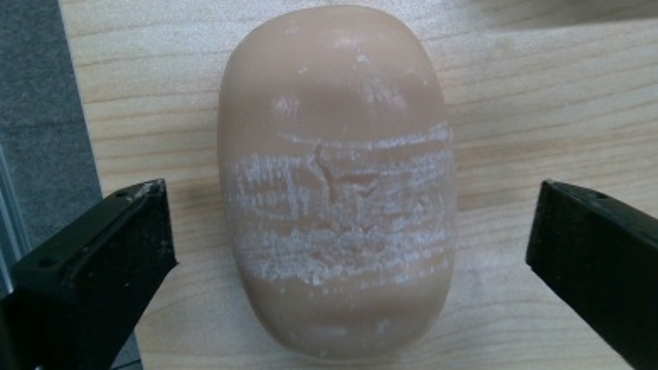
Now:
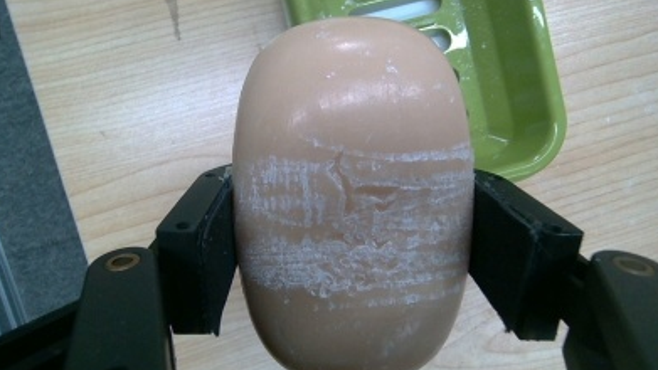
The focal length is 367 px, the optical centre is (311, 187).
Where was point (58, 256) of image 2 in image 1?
[52, 139]
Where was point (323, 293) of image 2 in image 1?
moved
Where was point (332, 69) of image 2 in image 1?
moved
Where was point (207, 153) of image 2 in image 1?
out of view
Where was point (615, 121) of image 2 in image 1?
out of view
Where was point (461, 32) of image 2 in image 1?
out of view
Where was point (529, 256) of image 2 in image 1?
on the gripper
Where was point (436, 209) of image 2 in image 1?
moved
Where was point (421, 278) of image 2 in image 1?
moved
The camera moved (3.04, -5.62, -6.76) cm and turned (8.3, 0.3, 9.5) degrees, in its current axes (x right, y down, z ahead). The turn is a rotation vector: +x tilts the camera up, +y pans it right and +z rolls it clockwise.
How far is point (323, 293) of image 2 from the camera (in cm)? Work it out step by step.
Same point in image 1: it moved, so can't triangulate
Depth ~ 7.1 cm
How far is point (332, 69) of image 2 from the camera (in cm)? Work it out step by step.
Same point in image 1: it moved, so can't triangulate
Depth ~ 6.7 cm
